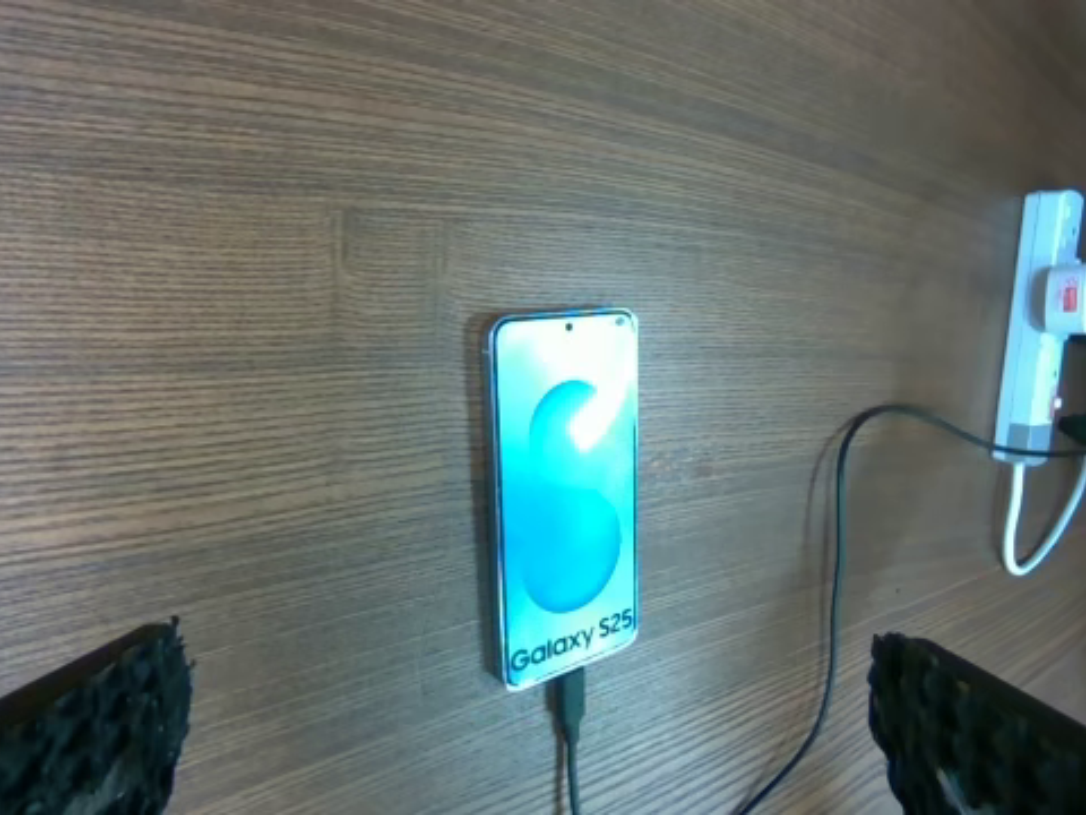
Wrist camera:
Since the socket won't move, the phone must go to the right in the image to meet it.
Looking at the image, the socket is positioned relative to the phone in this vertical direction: up.
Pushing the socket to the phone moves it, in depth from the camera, closer
